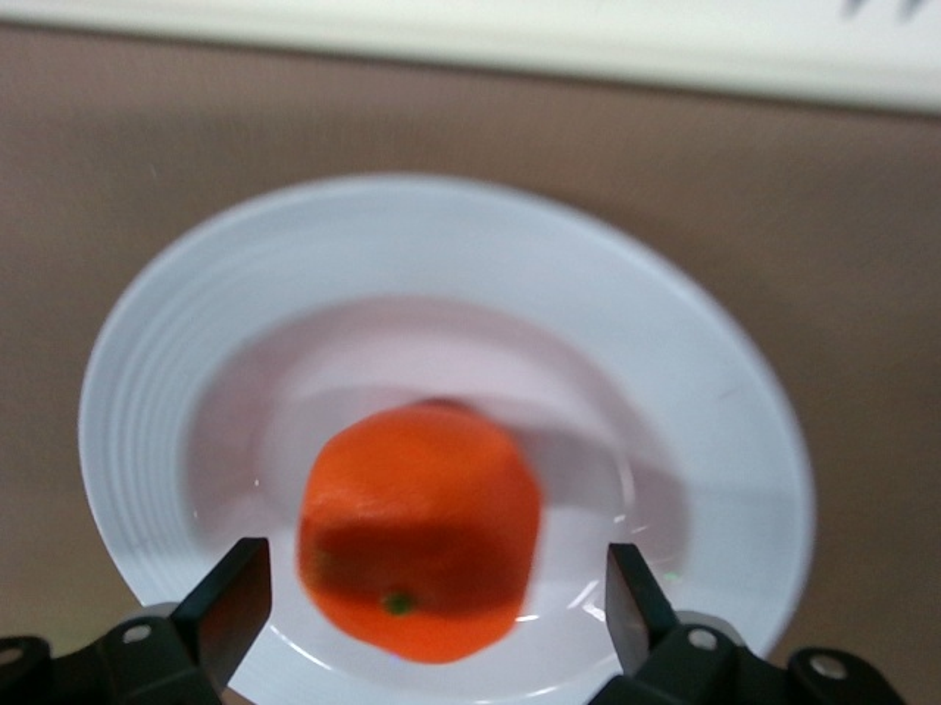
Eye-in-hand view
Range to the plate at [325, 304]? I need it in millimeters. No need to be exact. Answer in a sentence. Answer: The distance between the camera and the plate at [325, 304] comes out to 151 millimeters.
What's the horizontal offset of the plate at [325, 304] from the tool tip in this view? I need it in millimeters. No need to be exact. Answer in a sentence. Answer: Measured sideways from the fingers, the position of the plate at [325, 304] is 29 millimeters to the left.
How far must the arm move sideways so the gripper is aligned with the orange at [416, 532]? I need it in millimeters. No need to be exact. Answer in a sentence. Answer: The lateral shift required before the jaws line up with the orange at [416, 532] is 4 millimeters to the left.
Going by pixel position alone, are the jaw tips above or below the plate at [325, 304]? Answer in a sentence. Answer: The jaw tips appear below the plate at [325, 304] in the image.
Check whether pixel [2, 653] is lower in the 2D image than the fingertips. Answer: Yes.
